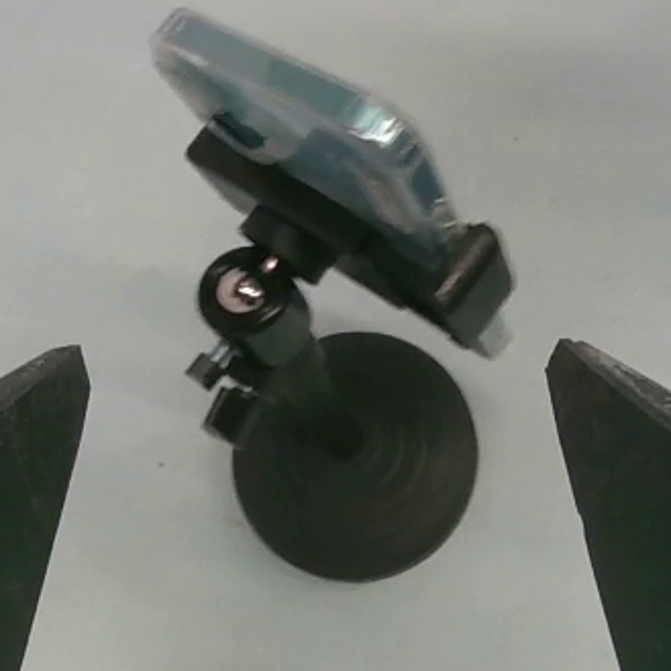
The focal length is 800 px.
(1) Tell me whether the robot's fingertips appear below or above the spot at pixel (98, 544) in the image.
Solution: Above.
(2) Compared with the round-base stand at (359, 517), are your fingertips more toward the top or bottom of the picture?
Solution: Top.
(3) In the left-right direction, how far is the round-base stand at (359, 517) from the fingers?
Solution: 2.0 centimeters right.
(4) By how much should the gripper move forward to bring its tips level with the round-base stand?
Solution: 5.7 centimeters.
